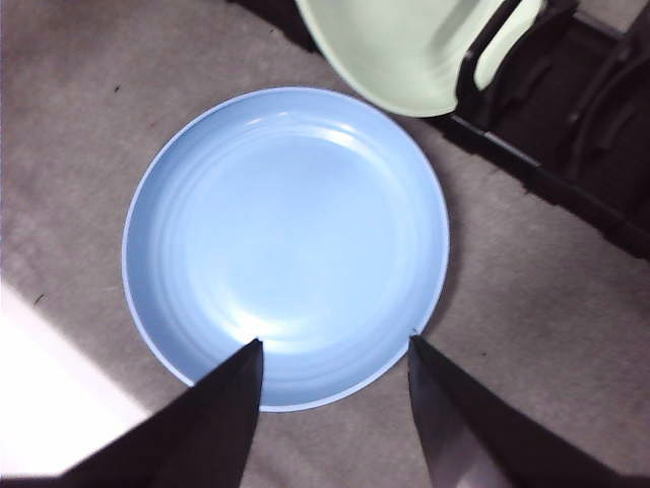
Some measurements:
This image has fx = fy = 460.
Q1. If we only count the gripper's forward direction, how far is the blue plate at <284, 244> from the fingertips in inches?
A1. 6.9in

Q2. how far is the green plate at <406, 51> in front of gripper along the direction its pointing
Report lengths in inches.
A2. 7.9in

Q3. Find the gripper displacement, left-right and up-down in the camera view, that aligns it with the green plate at <406, 51>. Report lengths in inches.
A3. right by 1.8in / up by 3.1in

Q4. which way to nudge the arm for the blue plate at <284, 244>, left or right
A4. left

